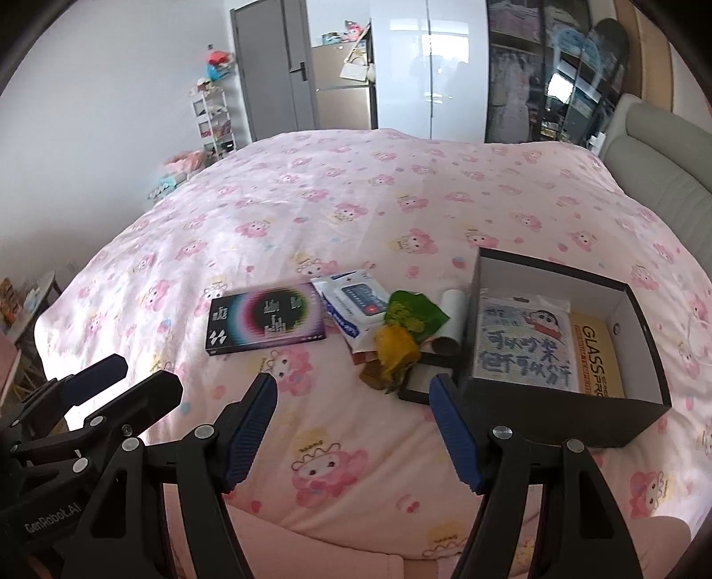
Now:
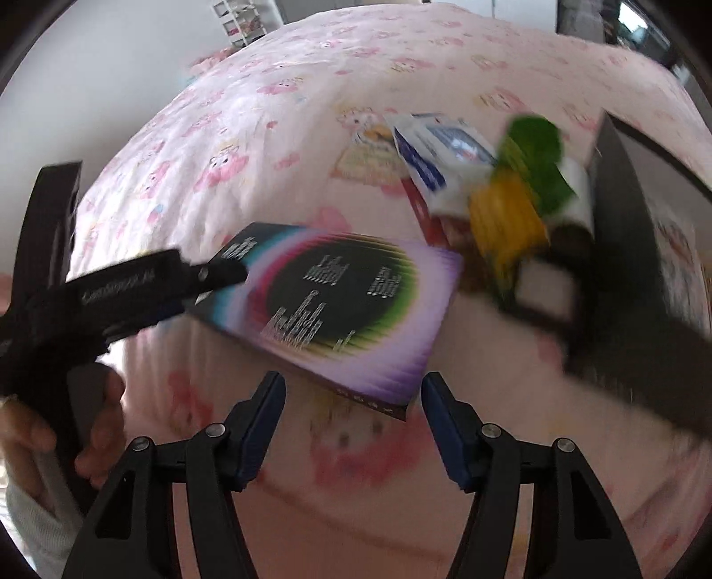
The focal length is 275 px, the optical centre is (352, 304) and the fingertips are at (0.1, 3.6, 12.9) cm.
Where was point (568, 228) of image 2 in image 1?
[442, 339]
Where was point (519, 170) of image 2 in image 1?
[399, 318]
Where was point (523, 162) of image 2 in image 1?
[403, 315]
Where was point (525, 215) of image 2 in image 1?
[404, 343]
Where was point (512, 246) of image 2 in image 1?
[395, 362]
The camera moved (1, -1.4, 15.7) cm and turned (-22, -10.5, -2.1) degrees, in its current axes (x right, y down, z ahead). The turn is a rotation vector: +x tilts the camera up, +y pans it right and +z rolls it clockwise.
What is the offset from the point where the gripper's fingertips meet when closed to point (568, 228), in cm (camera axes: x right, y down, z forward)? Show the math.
Match in image 1: (442, 339)
Lens distortion: too large to triangulate
Depth: about 16.3 cm
Right of the camera: about 17.4 cm
Down from the camera: about -6.1 cm
Offset = (right, down, depth) - fingertips = (17.4, -6.1, 16.3) - (0.1, 3.6, 12.9) = (17.3, -9.7, 3.4) cm
Between the fingers? no
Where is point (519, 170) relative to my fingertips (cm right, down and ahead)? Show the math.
Match in image 1: (399, 318)
Lens distortion: too large to triangulate
Depth: about 14.2 cm
Right of the camera: about 11.1 cm
Down from the camera: about -9.0 cm
Offset = (right, down, depth) - fingertips = (11.1, -9.0, 14.2) - (0.1, 3.6, 12.9) = (11.0, -12.6, 1.3) cm
Between the fingers? no
